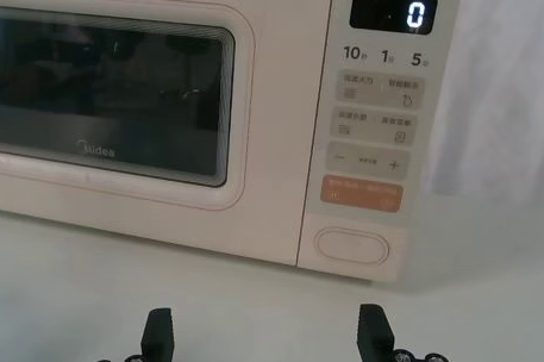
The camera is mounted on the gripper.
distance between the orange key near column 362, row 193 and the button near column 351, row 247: 4.7 cm.
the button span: 5.8 cm.
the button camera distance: 36.4 cm.
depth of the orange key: 34.6 cm.
